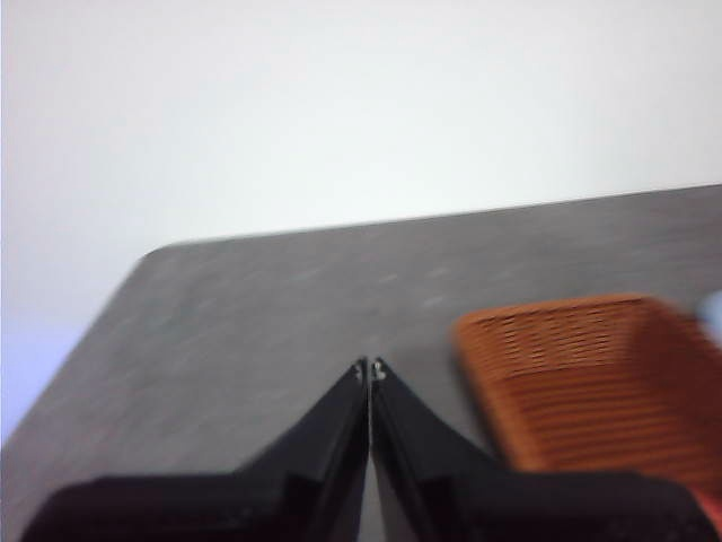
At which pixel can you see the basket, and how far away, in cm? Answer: x=587, y=383, 44.1 centimetres
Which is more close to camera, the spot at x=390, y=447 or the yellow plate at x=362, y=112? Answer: I can't find the yellow plate in this picture.
